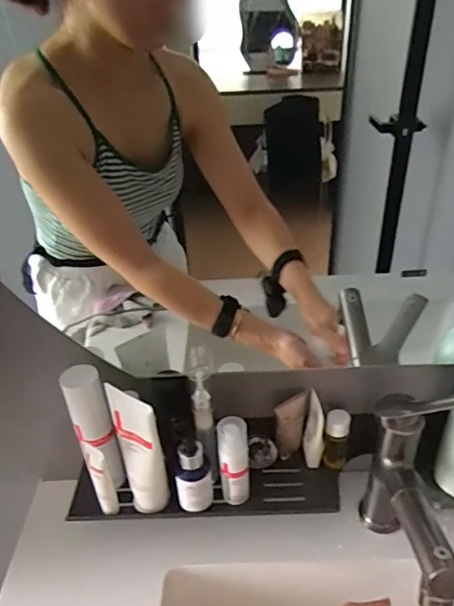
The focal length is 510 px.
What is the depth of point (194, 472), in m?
0.518
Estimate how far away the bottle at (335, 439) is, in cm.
57.6
